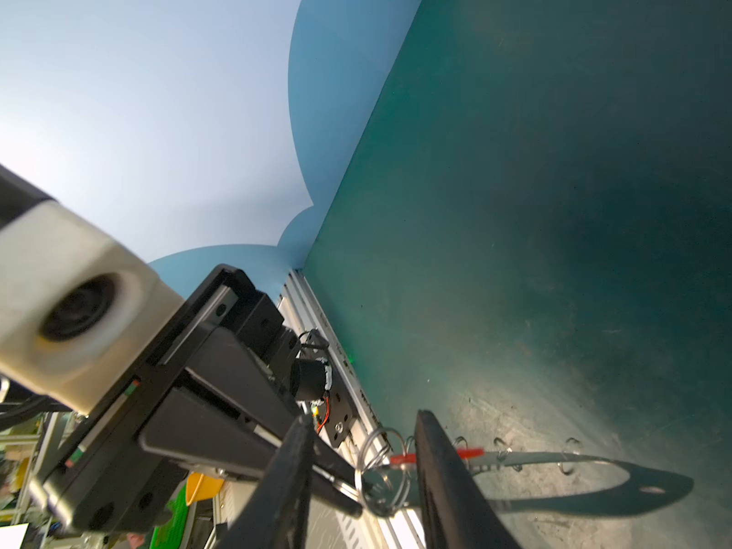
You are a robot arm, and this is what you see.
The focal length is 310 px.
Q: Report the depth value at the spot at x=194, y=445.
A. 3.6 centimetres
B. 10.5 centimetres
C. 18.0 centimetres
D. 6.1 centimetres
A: B
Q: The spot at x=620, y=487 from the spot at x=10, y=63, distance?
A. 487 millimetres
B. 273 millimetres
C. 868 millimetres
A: C
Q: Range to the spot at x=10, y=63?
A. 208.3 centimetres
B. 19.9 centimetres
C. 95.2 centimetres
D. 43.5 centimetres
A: D
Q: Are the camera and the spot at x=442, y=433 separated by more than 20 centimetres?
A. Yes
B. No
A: B
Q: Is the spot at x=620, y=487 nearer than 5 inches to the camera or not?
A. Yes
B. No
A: B
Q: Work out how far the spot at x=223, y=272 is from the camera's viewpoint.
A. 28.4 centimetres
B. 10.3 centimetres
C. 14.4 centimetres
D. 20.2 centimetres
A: C
